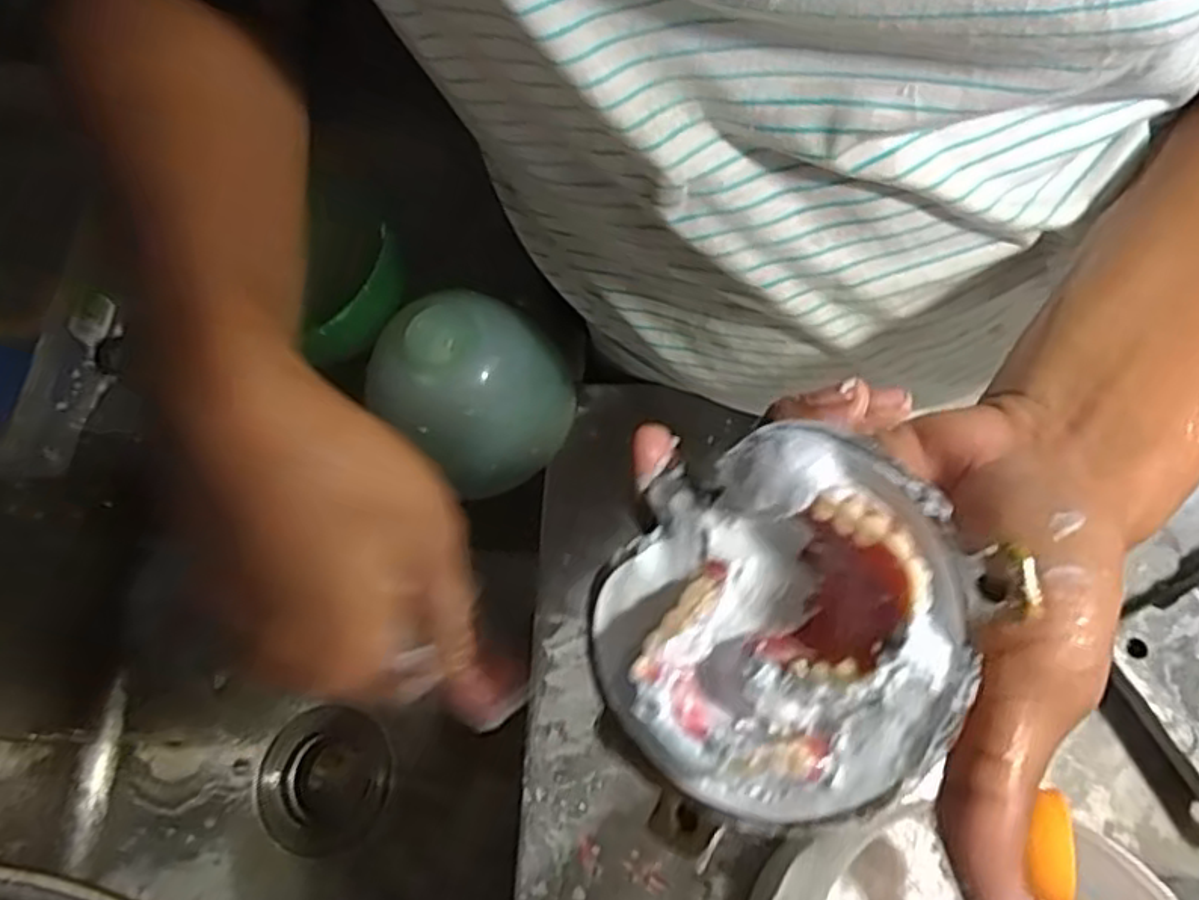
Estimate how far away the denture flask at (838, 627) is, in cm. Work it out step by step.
Opposite edges: (887, 453), (696, 810)
Actual size ≈ 11.3 cm
Size in the image = √((887 − 696)² + (810 − 453)²) = 405 px
Focal length ≈ 860 px
Distance from the camera = focal length × actual size / size in the image = 860 × 11.3 / 405 = 24.0 cm
